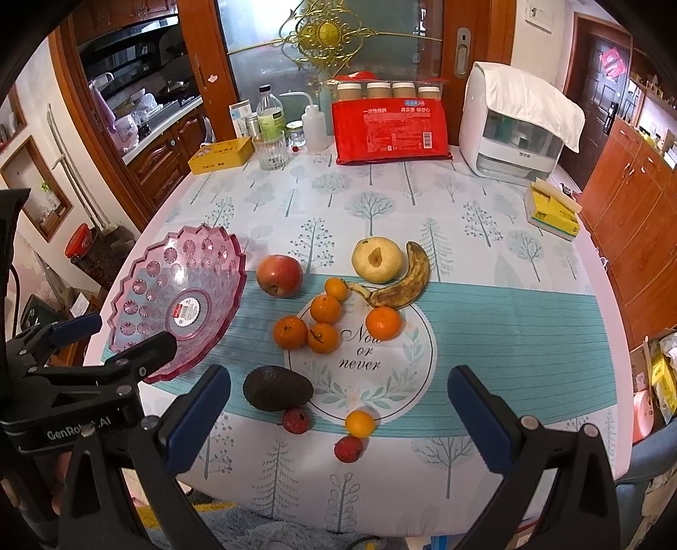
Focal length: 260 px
Q: Which horizontal direction in the camera image points from the banana @ <407, 289> toward the apple @ <278, 272>: right or left?
A: left
Q: Were the wrist camera rolled upside down about its lens axis, would the banana @ <407, 289> show up to the left or right of the apple @ <278, 272>?
A: left
